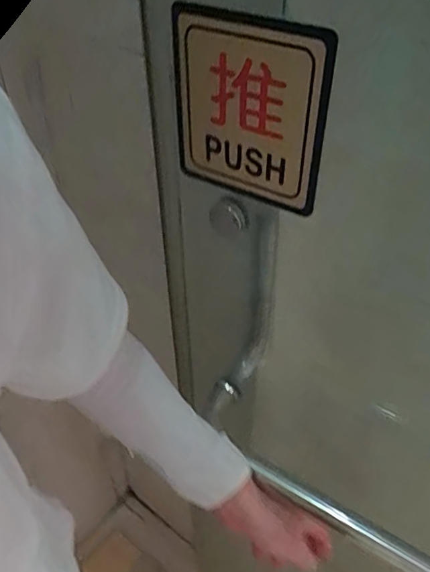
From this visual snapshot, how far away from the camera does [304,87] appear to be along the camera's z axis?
0.938 ft

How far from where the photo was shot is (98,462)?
1.259 meters

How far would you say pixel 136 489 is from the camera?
1.249 m

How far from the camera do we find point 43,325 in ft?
0.788

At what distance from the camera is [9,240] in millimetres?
208

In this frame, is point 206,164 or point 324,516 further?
point 324,516

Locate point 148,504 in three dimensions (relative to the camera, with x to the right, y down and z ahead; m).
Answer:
(-0.158, 0.518, 1.239)

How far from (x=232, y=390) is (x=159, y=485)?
79.7cm

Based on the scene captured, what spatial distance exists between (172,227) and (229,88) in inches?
5.62

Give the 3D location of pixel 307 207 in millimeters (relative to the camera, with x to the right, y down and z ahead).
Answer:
(59, -49, 335)

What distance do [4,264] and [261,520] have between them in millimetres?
351

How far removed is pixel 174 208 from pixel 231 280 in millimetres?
75

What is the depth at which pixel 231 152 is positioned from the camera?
13.63 inches

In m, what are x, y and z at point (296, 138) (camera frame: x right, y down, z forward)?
(0.048, -0.086, 0.310)

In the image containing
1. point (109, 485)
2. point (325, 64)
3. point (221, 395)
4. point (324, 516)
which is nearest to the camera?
point (325, 64)

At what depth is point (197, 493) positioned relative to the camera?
0.452 metres

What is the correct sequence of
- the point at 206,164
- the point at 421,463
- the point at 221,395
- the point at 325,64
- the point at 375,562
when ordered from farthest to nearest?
1. the point at 375,562
2. the point at 421,463
3. the point at 221,395
4. the point at 206,164
5. the point at 325,64

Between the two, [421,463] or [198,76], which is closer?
[198,76]

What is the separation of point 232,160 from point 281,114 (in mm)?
53

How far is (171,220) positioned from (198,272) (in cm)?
5.1

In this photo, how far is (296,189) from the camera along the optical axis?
1.096ft

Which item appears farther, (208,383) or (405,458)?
(405,458)

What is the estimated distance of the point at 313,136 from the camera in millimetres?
299
